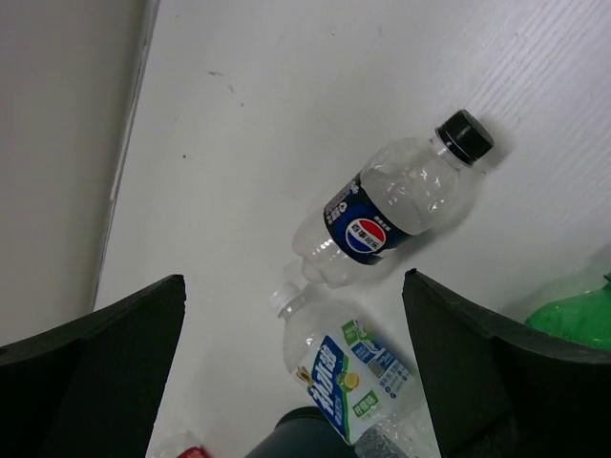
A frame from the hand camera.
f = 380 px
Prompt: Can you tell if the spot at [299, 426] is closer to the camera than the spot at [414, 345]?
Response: No

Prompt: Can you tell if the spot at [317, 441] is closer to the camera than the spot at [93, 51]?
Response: Yes

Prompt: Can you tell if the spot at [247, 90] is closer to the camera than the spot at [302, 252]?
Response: No

